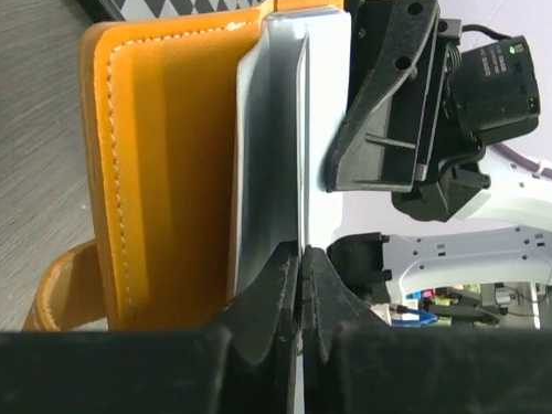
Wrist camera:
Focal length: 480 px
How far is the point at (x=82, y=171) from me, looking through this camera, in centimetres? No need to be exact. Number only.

32

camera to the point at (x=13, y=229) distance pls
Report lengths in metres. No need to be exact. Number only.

0.27

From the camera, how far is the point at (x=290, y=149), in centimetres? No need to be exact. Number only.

14

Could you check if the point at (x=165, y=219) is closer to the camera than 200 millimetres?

Yes.

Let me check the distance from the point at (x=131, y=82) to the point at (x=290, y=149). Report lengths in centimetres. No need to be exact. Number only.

5

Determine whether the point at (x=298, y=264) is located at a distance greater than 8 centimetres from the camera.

Yes.

